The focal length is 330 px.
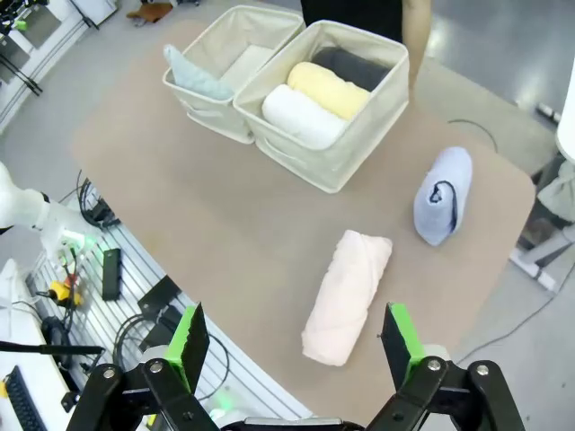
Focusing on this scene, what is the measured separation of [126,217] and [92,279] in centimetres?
30.9

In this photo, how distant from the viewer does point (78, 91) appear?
244.3 centimetres

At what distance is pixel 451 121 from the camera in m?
1.542

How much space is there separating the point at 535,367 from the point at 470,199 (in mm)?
1191

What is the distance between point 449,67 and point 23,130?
3.893m

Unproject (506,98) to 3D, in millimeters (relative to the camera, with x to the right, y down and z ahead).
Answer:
(1273, -732, 1511)

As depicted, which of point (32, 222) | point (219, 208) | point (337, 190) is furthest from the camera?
point (32, 222)

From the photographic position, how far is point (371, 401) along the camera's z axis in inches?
18.58

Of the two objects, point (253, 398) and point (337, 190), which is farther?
point (253, 398)

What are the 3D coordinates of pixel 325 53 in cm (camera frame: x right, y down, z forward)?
(8.0, -36.0, 62.6)

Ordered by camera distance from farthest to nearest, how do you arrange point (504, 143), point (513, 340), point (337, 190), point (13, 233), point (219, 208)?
point (13, 233) > point (504, 143) > point (513, 340) > point (219, 208) > point (337, 190)

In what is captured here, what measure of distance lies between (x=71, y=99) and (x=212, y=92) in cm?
274.7

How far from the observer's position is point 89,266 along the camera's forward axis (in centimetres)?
87.1

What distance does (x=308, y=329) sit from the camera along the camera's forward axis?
0.476m

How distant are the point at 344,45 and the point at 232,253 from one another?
486 millimetres

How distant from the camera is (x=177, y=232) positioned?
25.97 inches

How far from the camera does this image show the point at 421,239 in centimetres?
53.6

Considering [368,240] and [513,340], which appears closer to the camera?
[368,240]

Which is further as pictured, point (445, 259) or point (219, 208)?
point (219, 208)

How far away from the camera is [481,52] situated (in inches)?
64.53

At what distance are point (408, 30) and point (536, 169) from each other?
1279 millimetres

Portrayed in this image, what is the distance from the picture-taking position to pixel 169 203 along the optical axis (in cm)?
68.9

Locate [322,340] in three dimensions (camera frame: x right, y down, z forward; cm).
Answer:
(5.1, 17.1, 45.6)
